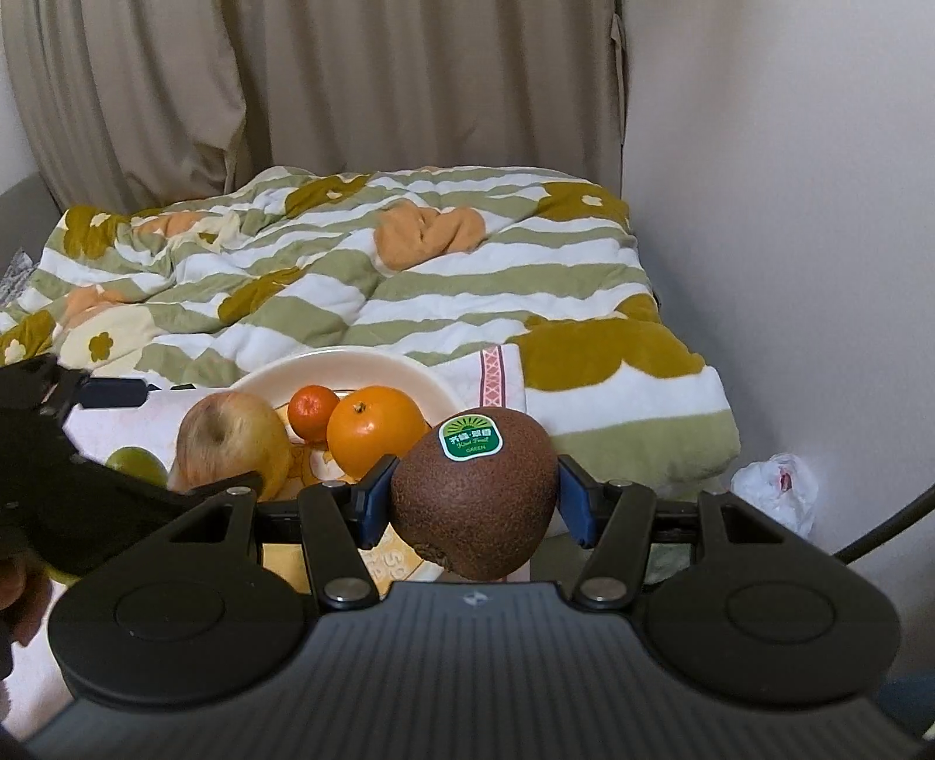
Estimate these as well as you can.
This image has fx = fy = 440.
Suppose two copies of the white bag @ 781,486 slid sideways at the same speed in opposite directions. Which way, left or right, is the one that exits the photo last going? Left.
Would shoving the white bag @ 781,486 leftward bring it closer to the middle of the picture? Yes.
